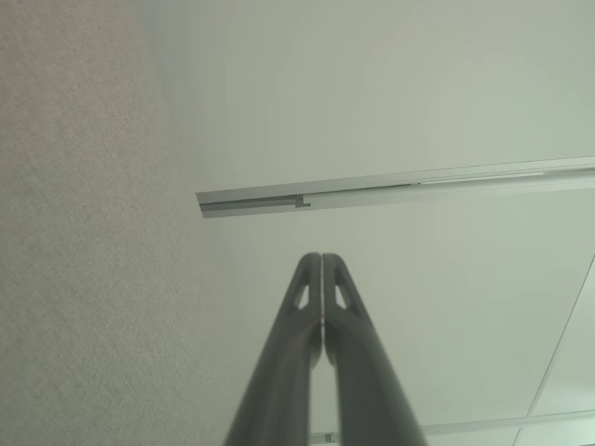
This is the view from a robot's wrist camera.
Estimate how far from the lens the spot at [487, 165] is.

0.746 m

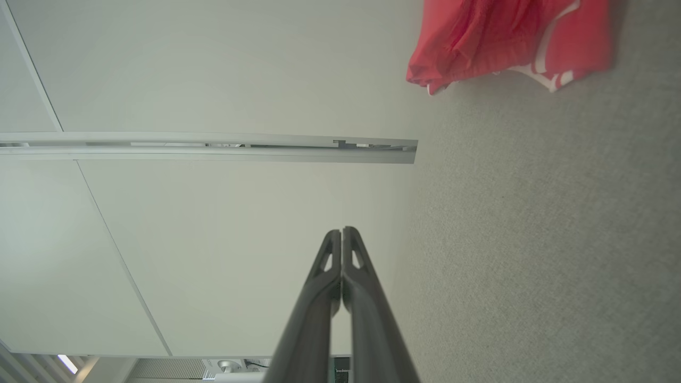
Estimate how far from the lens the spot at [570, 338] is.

0.154 m

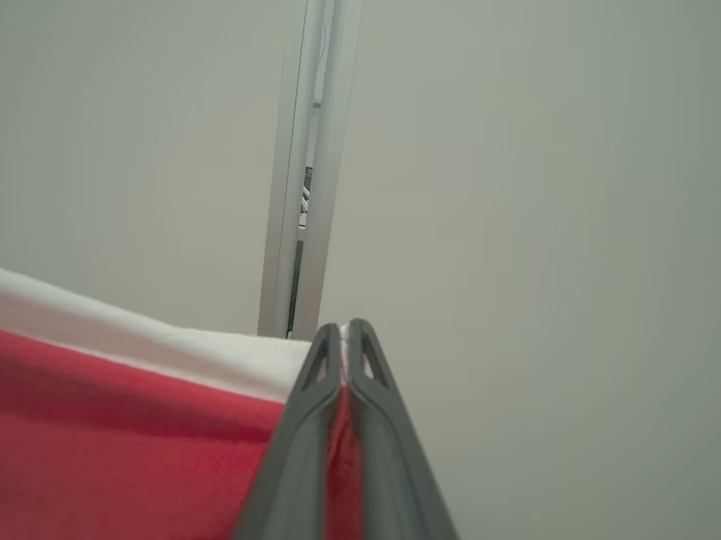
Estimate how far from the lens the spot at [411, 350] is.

0.475 m

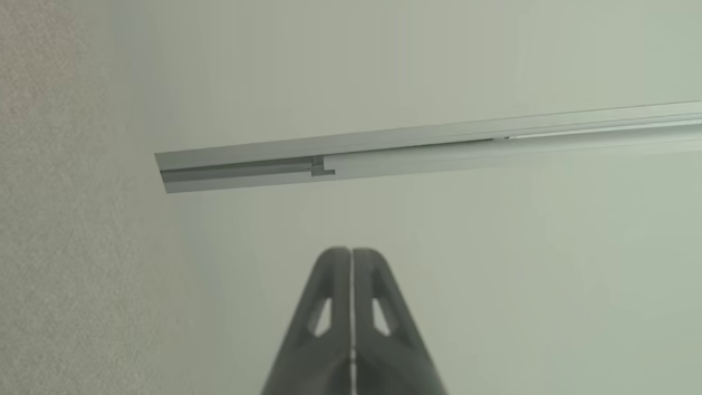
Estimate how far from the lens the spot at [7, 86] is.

0.248 m

